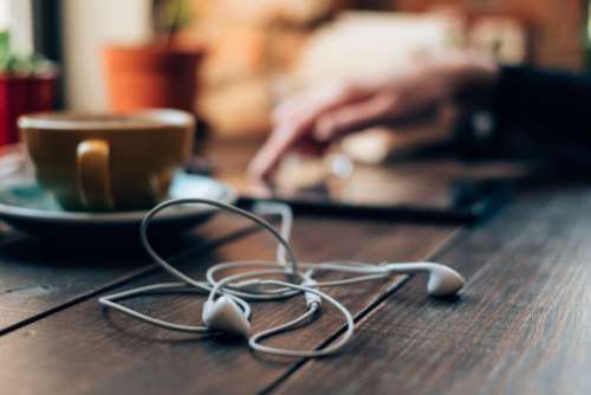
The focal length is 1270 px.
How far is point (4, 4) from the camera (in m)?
1.364
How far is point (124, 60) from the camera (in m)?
1.207
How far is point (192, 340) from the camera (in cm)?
60.6
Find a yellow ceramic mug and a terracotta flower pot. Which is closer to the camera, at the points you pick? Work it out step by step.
Yellow ceramic mug: at (108, 156), depth: about 73.2 cm
Terracotta flower pot: at (151, 77), depth: about 120.4 cm
Compare the depths: 73.2 < 120.4
Closer: yellow ceramic mug
